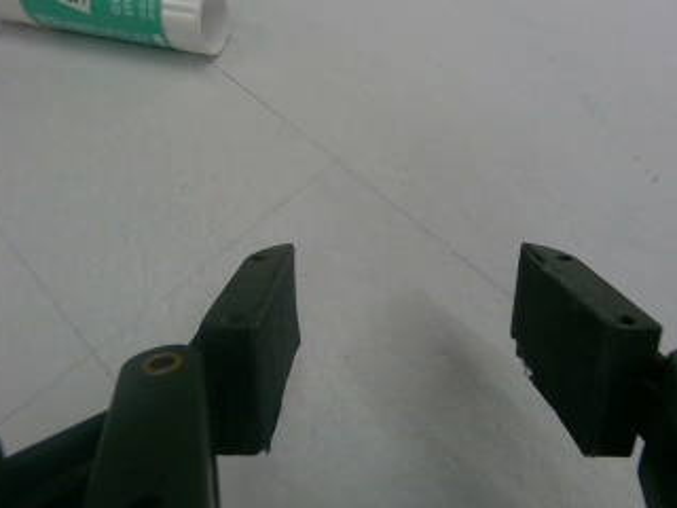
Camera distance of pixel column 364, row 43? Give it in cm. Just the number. 18.5
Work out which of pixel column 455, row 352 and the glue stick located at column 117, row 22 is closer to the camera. pixel column 455, row 352
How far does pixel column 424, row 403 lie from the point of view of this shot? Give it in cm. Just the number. 11.9
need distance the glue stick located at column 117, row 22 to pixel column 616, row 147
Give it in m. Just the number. 0.186
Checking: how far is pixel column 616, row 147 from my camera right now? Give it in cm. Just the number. 15.8
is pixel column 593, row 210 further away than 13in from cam no
